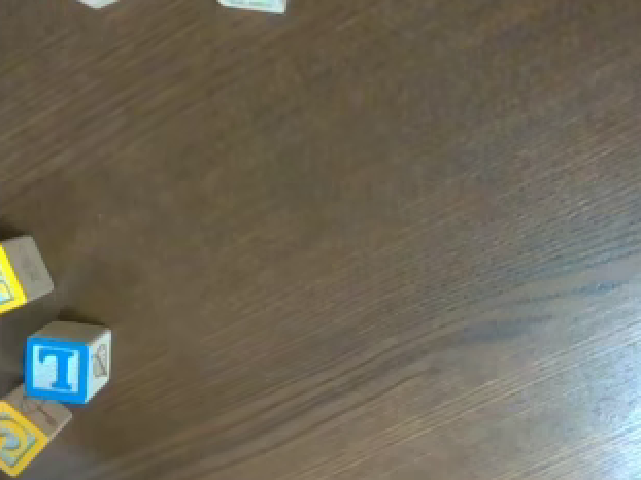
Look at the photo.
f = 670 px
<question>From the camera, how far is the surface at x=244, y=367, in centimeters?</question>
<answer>Roughly 34.1 cm from the viewpoint.</answer>
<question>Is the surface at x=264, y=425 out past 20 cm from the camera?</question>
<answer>Yes</answer>
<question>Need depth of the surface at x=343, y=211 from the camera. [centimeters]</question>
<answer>Roughly 32.7 cm from the viewpoint.</answer>
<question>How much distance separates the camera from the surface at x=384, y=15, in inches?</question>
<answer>Estimated at 12.3 in.</answer>
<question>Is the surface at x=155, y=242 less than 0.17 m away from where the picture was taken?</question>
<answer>No</answer>
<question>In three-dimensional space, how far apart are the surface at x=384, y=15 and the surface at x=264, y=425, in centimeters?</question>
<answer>Just about 21.0 cm.</answer>
